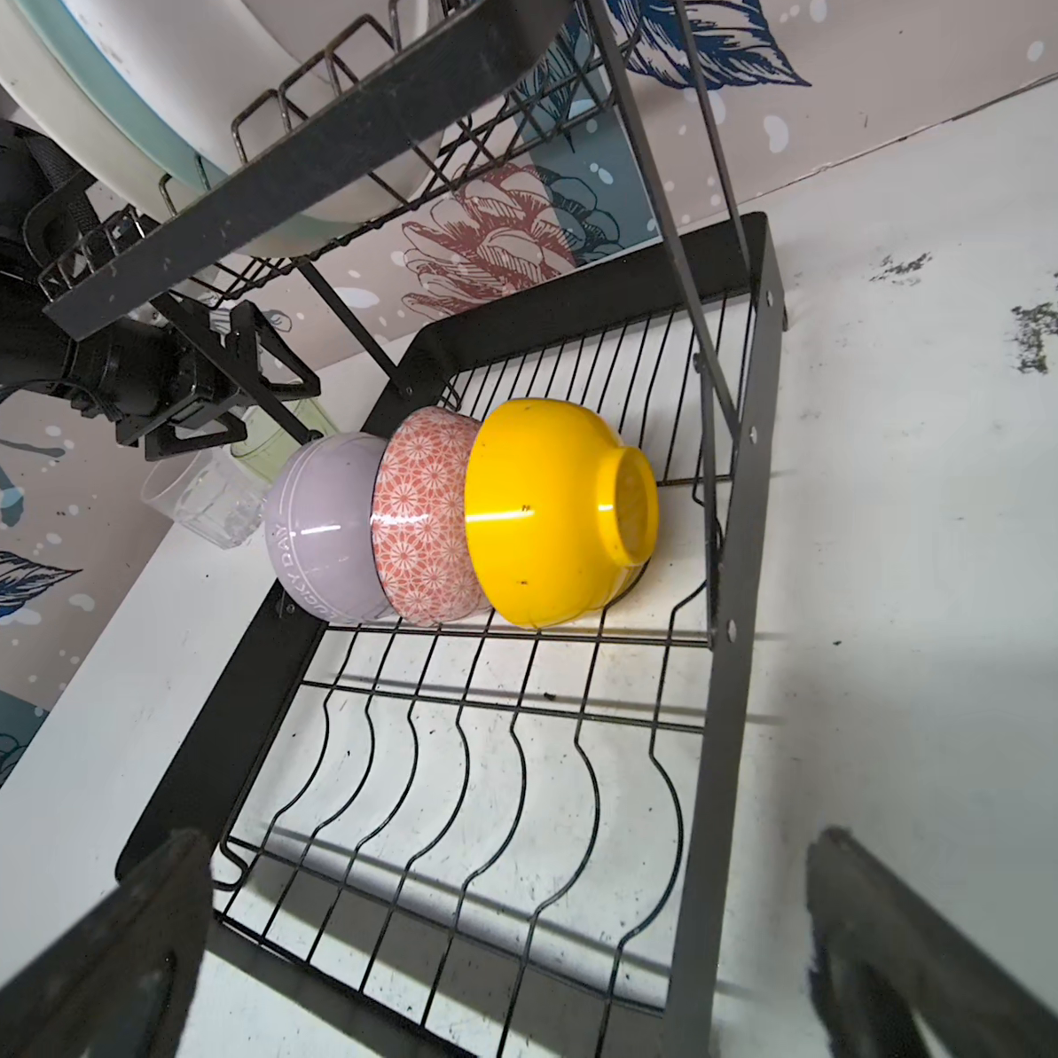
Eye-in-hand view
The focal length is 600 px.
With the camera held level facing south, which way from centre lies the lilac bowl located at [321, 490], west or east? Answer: east
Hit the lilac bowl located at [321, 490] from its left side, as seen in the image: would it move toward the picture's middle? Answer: yes
